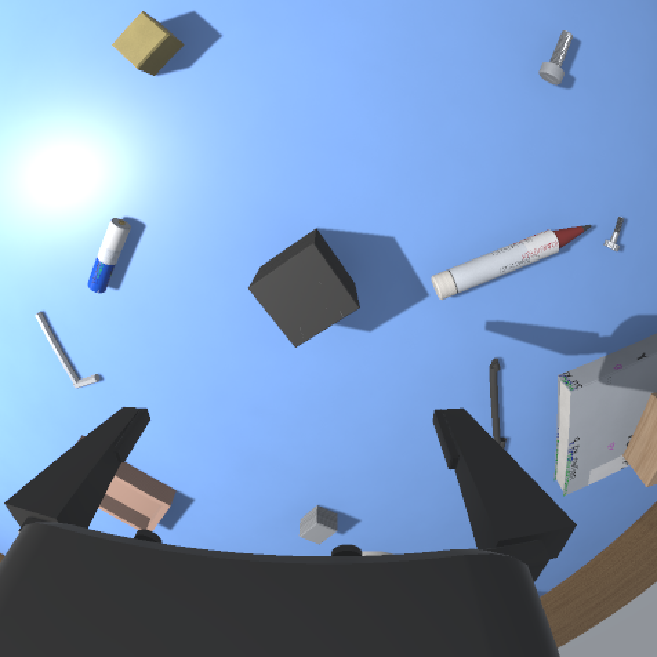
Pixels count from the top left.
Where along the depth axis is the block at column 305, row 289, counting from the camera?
About 19.9 cm from the camera.
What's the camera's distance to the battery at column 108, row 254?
Roughly 21.7 cm from the viewpoint.
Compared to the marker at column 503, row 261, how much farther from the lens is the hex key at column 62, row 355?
The hex key at column 62, row 355 is 4.0 cm farther back.
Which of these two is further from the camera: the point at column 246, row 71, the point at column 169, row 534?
The point at column 169, row 534 is farther.
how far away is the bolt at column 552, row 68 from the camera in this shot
Depth: 16.8 cm.
